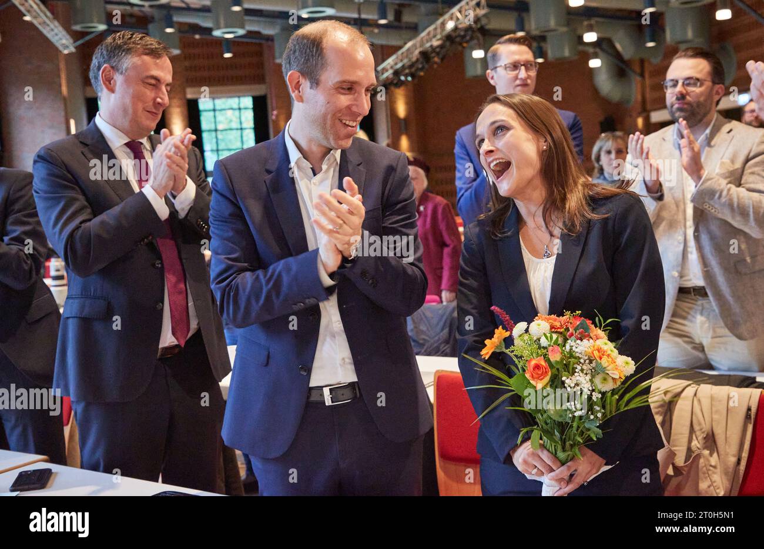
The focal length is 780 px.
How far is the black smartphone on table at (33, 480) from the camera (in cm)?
202.3
